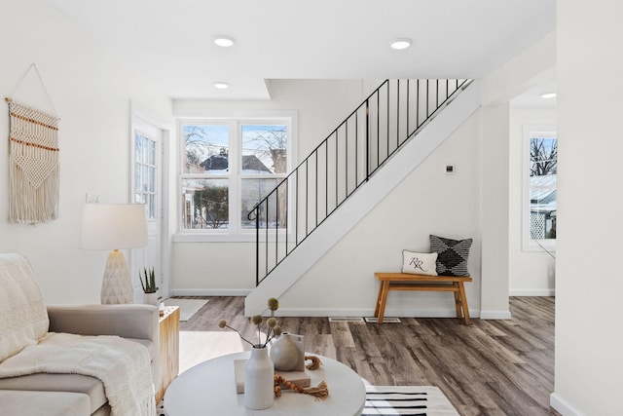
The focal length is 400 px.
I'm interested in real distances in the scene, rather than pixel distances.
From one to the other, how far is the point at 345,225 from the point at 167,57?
8.00 ft

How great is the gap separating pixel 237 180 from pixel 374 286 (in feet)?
7.81

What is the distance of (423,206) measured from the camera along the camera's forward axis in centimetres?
445

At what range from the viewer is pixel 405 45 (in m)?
3.35

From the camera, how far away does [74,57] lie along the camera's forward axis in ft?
9.61

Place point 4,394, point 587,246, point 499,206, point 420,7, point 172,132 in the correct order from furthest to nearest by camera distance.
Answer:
point 172,132 → point 499,206 → point 420,7 → point 587,246 → point 4,394

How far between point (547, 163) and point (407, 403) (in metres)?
4.48

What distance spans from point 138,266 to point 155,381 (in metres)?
2.33

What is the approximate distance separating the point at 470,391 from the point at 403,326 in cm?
145

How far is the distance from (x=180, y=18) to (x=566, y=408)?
11.6 ft

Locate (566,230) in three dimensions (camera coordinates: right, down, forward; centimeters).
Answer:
(150, 13, 234)

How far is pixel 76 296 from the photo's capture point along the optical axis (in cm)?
297

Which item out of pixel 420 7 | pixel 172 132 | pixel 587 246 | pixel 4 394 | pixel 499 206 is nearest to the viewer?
pixel 4 394

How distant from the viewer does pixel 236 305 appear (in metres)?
4.86

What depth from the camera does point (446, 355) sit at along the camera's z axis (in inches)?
128

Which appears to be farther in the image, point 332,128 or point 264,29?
point 332,128

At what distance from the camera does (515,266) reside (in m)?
5.44

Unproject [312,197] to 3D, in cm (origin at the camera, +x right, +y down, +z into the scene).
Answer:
(2, -14, 537)

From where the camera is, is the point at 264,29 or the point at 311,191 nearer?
the point at 264,29

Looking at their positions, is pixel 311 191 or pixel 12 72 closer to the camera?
pixel 12 72

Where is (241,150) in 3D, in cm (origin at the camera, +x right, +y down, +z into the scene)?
(-97, -80, 551)

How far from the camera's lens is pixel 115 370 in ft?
5.74

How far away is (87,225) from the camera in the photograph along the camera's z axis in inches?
98.3
